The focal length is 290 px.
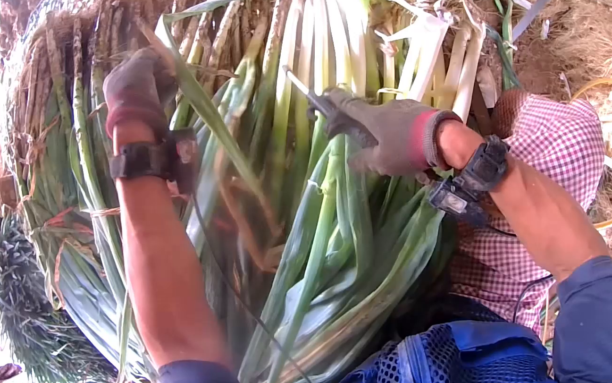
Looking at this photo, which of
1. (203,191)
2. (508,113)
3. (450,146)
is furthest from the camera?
(508,113)

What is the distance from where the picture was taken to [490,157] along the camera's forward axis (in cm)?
22.5

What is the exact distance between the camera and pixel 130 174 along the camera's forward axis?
236 mm

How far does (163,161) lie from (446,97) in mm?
420

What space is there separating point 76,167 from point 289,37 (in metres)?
0.467

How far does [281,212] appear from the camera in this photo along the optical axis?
18.75 inches

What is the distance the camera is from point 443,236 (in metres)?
0.417

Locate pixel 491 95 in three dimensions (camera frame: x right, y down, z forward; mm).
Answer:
(494, -239, 616)

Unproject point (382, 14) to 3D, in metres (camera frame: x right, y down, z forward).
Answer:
(0.140, -0.309, 0.428)

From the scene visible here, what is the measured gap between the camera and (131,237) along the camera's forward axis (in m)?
0.228

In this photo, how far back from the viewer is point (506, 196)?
0.232m

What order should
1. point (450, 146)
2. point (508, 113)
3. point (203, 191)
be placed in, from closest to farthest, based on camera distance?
point (450, 146), point (203, 191), point (508, 113)

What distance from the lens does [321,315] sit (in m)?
0.350

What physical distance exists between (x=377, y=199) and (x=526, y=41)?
72.0 cm

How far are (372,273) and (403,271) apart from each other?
0.152ft

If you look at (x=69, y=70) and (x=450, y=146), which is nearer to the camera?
(x=450, y=146)

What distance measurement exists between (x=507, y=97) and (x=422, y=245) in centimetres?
37.6

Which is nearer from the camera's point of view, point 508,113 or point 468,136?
point 468,136

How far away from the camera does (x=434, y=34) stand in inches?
14.55

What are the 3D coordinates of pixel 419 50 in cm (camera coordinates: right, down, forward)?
(18.3, -22.0, 39.5)

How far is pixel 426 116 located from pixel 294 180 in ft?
0.866

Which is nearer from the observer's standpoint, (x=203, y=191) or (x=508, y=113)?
(x=203, y=191)

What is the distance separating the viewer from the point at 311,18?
0.469 meters
